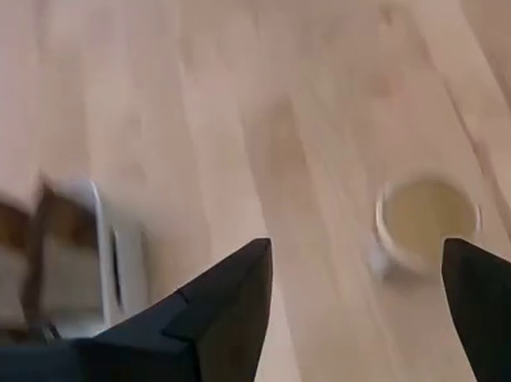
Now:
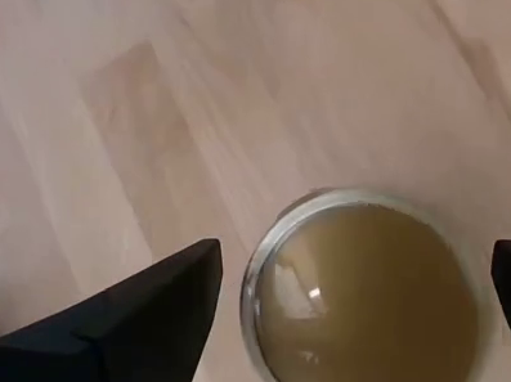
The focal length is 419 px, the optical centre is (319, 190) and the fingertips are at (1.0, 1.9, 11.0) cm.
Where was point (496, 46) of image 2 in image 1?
[491, 147]
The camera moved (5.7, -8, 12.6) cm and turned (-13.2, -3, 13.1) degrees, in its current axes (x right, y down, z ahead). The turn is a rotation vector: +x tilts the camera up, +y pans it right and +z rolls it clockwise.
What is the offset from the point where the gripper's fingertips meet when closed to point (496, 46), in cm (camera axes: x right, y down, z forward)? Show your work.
Same point in image 1: (491, 147)
Lens distortion: small
Corrected for the turn = (491, 147) rotated by (13.2, 3, -13.1) degrees = (502, -1)
Shift in y = -1 − 46 = -47 px
Pixels from centre = -1 − 190 = -191 px
Depth = (focal length × move down − pixels from centre × move ahead) ÷ shift = (419 × (-8) − (-191) × 12.6) ÷ (-47) = (-3352 − (-2406.6)) ÷ (-47) = -945.4 ÷ (-47) = 20.1 cm
Right of the camera = (x − centre x) × depth ÷ focal length = (496 − 319) × 20.1 ÷ 419 = 8.5 cm
Down from the camera = (y − centre y) × depth ÷ focal length = (46 − 190) × 20.1 ÷ 419 = -6.9 cm
From the fingertips = (right, down, depth) − fingertips = (8.5, -6.9, 20.1) − (1.0, 1.9, 11.0) = (7.5, -8.8, 9.1) cm
Is that point where the fingertips would close? no
